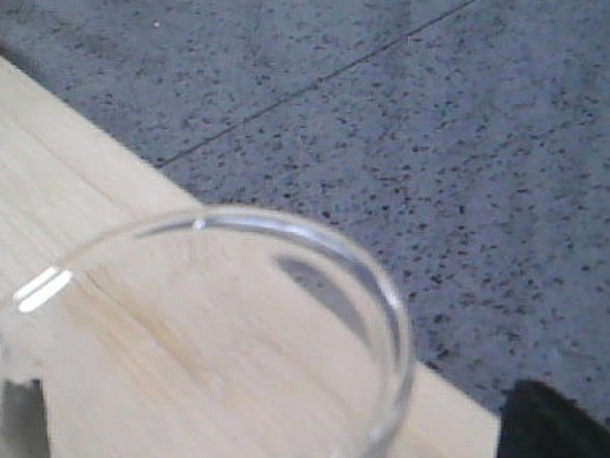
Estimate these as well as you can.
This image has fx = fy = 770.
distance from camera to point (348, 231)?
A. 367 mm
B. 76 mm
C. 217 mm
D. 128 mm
C.
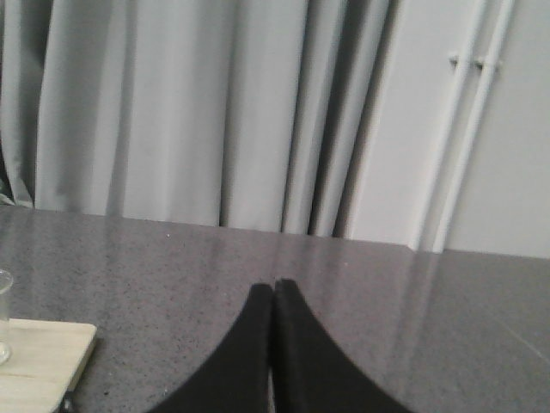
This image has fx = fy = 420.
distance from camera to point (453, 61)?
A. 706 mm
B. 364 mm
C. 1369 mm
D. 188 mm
A.
